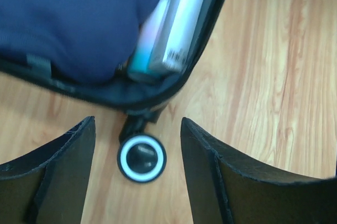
[request] What is the projected distance from the fingertips to the packets seen at (178, 25) along the approach direction in metres?
[reply] 0.091
[request] Is the gripper pointing at the packets seen at (178, 25) tightly enough, meaning within 0.049 m?
[reply] yes
[request] Which way, and how far, should the hand shift sideways to be centered on the black wheel seen at (141, 158) in metres? Positive means right.
[reply] 0.004
